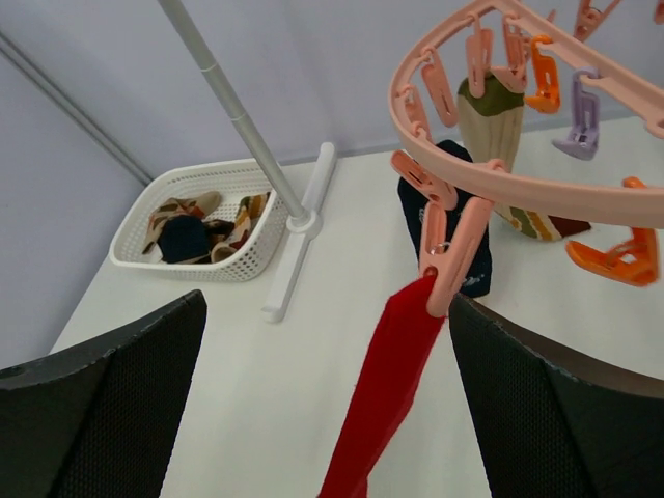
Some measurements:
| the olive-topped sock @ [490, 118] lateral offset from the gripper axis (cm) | right by 15.1 |
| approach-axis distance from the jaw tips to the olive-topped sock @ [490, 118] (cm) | 26.1 |
